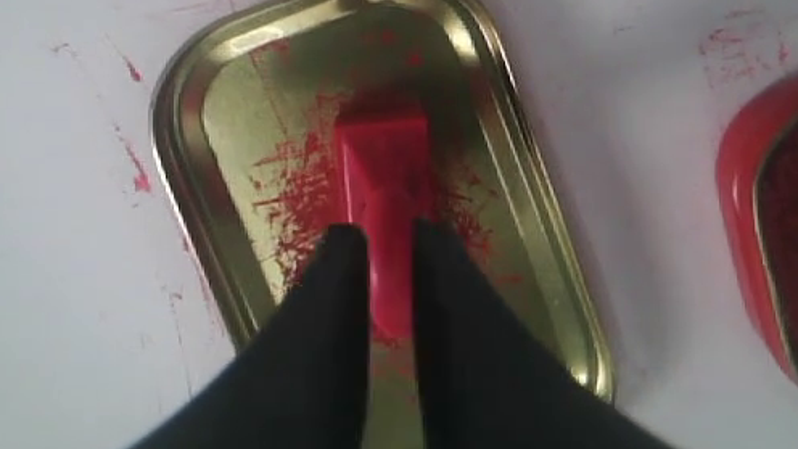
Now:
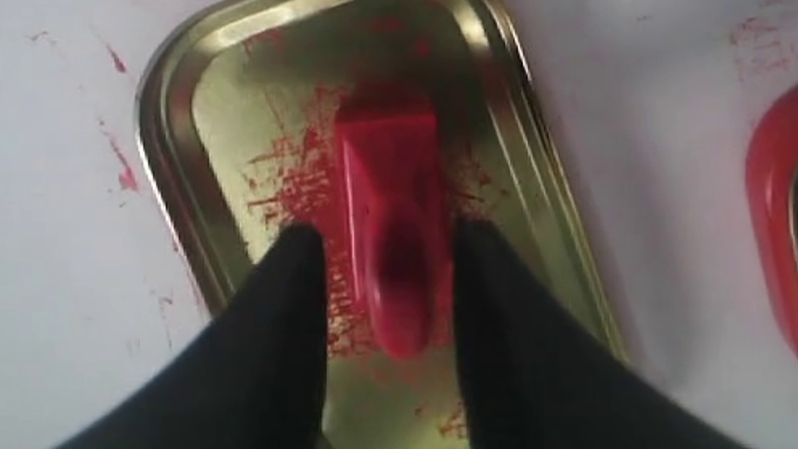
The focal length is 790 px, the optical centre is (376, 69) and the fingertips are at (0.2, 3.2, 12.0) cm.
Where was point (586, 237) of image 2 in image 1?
[568, 233]
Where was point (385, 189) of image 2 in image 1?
[381, 189]
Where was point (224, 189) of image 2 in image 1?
[231, 190]
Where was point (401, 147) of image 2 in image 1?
[396, 150]
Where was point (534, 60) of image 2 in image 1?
[519, 68]
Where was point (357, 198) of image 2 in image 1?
[355, 198]
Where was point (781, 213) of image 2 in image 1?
[746, 209]
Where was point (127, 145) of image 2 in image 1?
[142, 150]
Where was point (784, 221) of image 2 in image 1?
[749, 217]
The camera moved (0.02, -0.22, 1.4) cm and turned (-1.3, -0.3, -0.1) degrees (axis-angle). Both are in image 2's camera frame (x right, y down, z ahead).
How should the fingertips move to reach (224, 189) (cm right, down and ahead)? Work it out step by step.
Same point in image 1: (231, 190)
Lens distortion: small
With the camera's turn undone = (231, 190) rotated by (1.3, 0.3, 0.1) degrees = (236, 171)
Disparity in y = 171 - 189 = -18 px
Pixels from centre = 171 - 69 = 102 px
Depth = (focal length * move down - pixels from centre * move ahead) / disparity = (790 * (-0.22) - 102 * 1.4) / (-18) = (-173.8 - 142.8) / (-18) = -316.6 / (-18) = 17.6 cm
Right of the camera = (x - centre x) * depth / focal length = (224 - 376) * 17.6 / 790 = -3.4 cm
Down from the camera = (y - centre y) * depth / focal length = (189 - 69) * 17.6 / 790 = 2.7 cm
From the fingertips = (right, down, depth) - fingertips = (-3.4, 2.7, 17.6) - (0.2, 3.2, 12.0) = (-3.6, -0.5, 5.6) cm
Is that point where the fingertips would close? no
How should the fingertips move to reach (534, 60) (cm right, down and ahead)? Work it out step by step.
Same point in image 1: (519, 68)
Lens distortion: small
With the camera's turn undone = (519, 68) rotated by (1.3, 0.3, 0.1) degrees = (523, 50)
Disparity in x = 523 - 534 = -11 px
Pixels from centre = 523 - 376 = 147 px
Depth = (focal length * move right - pixels from centre * move ahead) / disparity = (790 * 0.02 - 147 * 1.4) / (-11) = (15.8 - 205.8) / (-11) = -190 / (-11) = 17.3 cm
Right of the camera = (x - centre x) * depth / focal length = (534 - 376) * 17.3 / 790 = 3.5 cm
Down from the camera = (y - centre y) * depth / focal length = (60 - 69) * 17.3 / 790 = -0.2 cm
From the fingertips = (right, down, depth) - fingertips = (3.5, -0.2, 17.3) - (0.2, 3.2, 12.0) = (3.3, -3.4, 5.3) cm
Is that point where the fingertips would close? no
